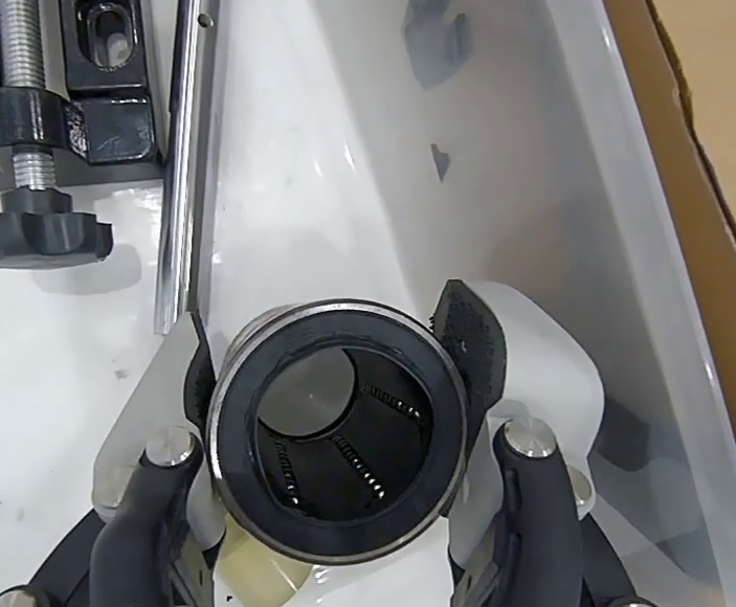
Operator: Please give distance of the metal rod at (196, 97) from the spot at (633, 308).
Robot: Around 5.0 inches.
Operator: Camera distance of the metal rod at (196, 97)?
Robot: It's 5.6 inches away.
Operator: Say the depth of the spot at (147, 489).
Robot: Around 3.1 inches.
